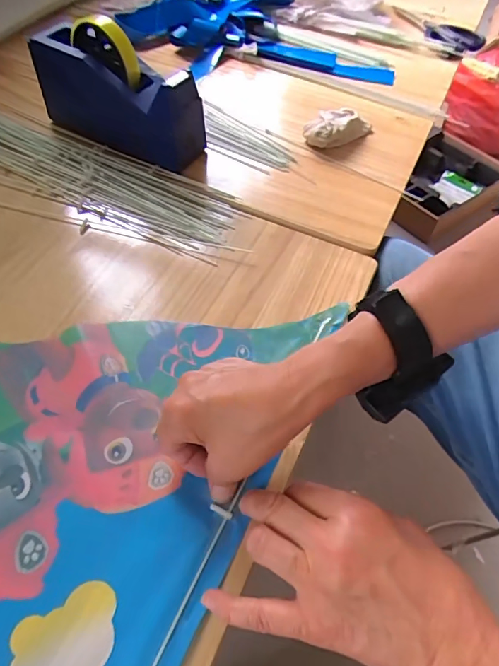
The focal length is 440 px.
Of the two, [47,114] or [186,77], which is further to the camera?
[47,114]

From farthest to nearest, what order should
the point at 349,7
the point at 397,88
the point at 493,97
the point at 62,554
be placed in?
the point at 493,97
the point at 349,7
the point at 397,88
the point at 62,554

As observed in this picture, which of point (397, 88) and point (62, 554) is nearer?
point (62, 554)

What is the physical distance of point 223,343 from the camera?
0.41 m

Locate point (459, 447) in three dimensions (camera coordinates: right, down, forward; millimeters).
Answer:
(201, 110, 426)

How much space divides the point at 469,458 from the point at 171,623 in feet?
0.98

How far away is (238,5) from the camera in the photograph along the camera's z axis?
2.454 ft

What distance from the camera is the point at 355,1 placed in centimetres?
76.0

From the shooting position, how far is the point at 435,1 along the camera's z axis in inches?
31.80

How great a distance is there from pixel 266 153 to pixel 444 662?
0.52 meters

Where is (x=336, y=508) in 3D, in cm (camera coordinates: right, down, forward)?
(5.1, 10.3, 26.0)

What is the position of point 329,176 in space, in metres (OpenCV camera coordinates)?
(0.097, -0.190, 0.540)

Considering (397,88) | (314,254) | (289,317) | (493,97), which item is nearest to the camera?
(289,317)

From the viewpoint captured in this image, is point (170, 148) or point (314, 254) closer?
point (314, 254)

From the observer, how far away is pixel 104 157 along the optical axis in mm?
528

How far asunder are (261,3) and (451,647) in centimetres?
90.5

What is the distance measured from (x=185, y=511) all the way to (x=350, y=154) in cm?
46.4

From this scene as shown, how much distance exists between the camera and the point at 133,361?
0.39m

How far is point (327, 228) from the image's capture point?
487 millimetres

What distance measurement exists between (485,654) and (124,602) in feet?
0.69

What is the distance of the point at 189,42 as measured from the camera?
699 mm

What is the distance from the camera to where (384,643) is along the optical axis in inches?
9.04

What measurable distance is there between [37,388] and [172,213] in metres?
0.23
